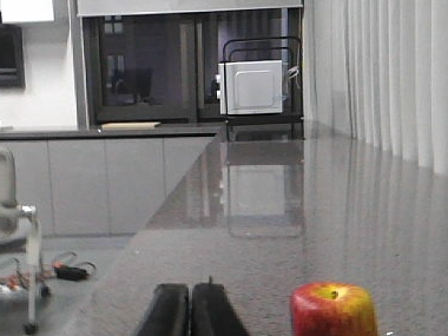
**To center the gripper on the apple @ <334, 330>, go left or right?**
right

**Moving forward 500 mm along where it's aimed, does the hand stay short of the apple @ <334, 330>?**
no

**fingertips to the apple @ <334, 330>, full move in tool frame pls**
105 mm to the right, then 180 mm down, then 250 mm forward

